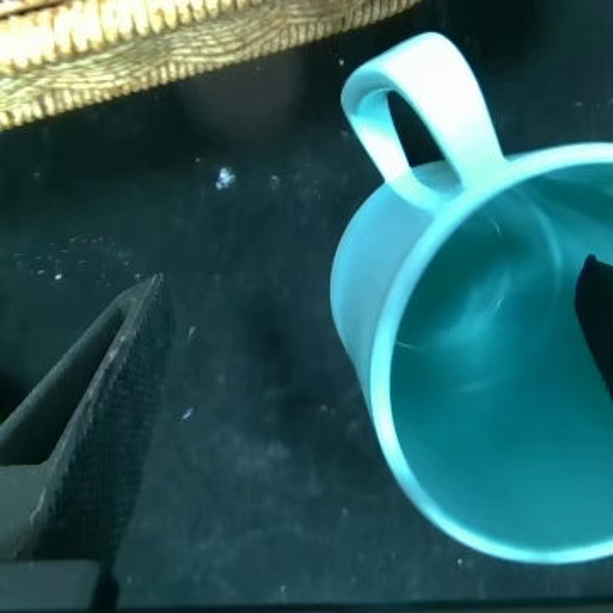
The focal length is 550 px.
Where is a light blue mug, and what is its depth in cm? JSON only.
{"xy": [489, 406], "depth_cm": 16.1}
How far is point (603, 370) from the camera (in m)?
0.112
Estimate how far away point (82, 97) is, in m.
0.154
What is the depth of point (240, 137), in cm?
17.0
